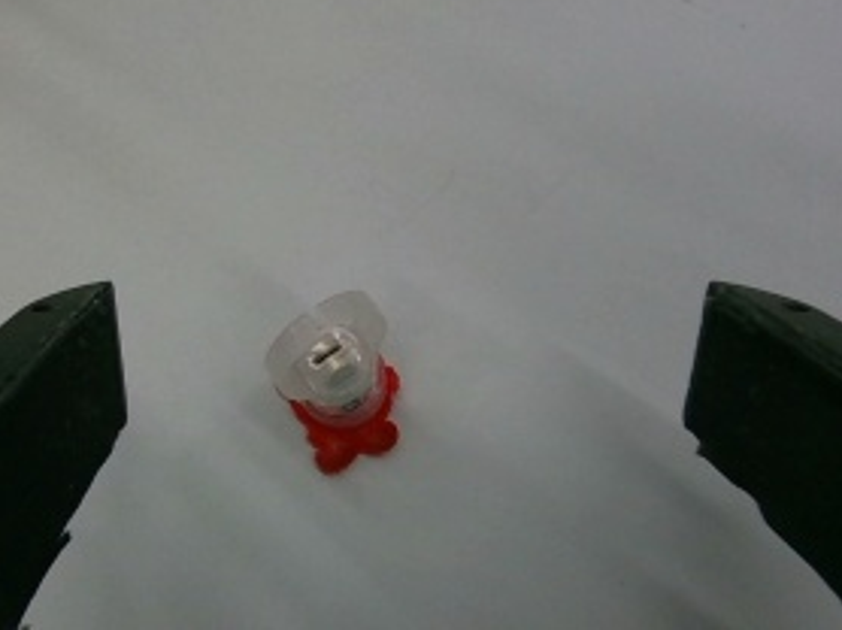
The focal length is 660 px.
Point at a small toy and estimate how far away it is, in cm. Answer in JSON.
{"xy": [334, 380], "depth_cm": 11.0}
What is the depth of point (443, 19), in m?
0.168
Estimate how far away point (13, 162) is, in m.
0.158
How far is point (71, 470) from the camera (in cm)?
7.4
